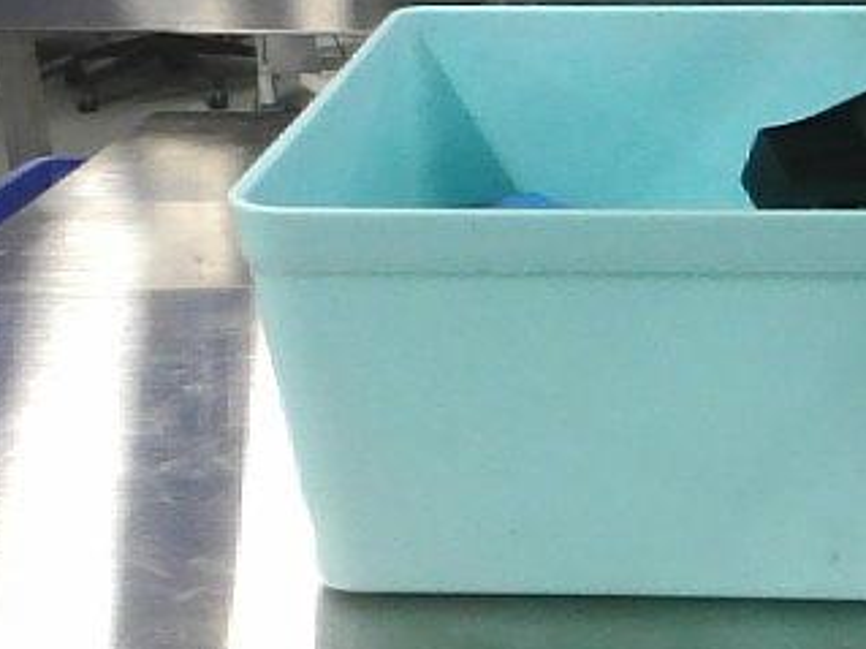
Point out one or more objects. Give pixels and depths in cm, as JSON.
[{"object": "small blue block in tub", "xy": [517, 196], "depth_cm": 51.4}]
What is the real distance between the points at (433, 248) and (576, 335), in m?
0.037
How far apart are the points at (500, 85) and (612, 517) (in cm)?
24.2
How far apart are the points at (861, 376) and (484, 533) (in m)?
0.094
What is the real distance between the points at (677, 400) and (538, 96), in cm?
23.6
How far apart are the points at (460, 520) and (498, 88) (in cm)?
23.8
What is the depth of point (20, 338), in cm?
88.1
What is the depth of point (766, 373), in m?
0.292
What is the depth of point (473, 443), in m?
0.302
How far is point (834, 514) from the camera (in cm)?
30.5
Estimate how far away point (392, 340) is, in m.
0.290
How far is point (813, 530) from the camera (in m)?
0.306
